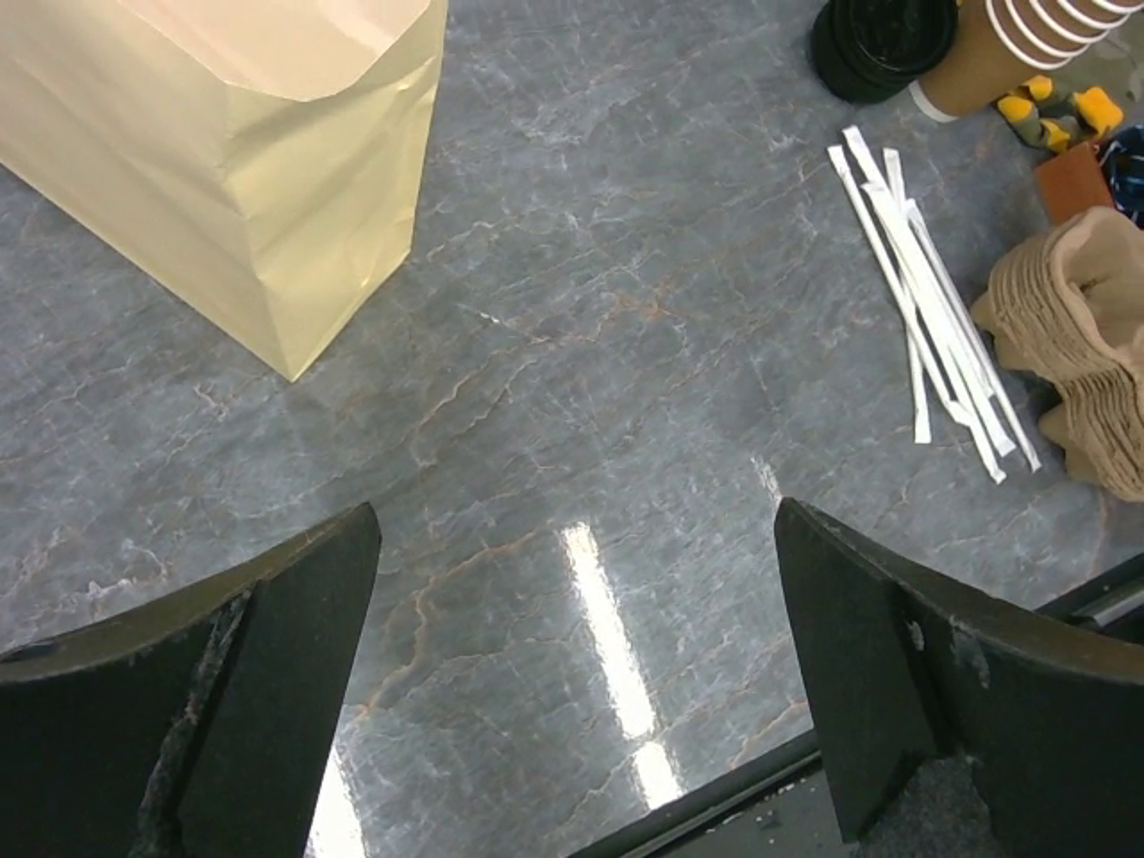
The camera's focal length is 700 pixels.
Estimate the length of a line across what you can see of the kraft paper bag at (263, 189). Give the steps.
True size ≈ 19.3 cm
Edge pixels: (40, 189), (417, 189)
Size in the image = 417 − 40 = 377 px
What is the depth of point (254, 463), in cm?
38.4
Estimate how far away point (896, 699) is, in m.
0.093
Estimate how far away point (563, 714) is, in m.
0.414
